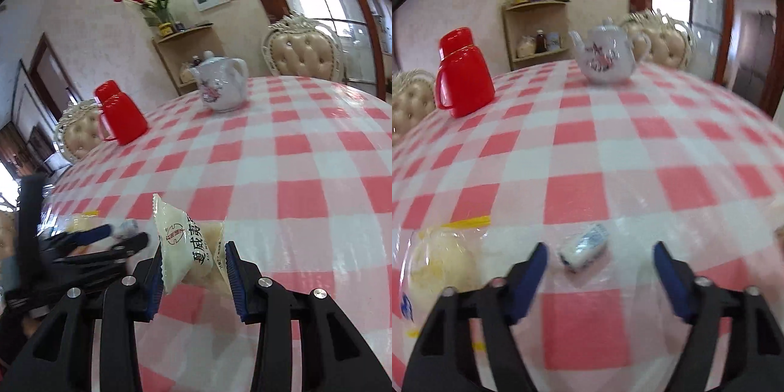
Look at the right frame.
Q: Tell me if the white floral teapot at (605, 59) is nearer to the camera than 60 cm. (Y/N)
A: Y
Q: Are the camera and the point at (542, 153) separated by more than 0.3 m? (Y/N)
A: N
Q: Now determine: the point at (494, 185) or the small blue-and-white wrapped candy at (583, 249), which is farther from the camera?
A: The point at (494, 185)
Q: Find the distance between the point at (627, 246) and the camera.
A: About 134 mm
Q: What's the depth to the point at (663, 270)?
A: About 91 mm
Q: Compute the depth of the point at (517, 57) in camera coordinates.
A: About 828 mm
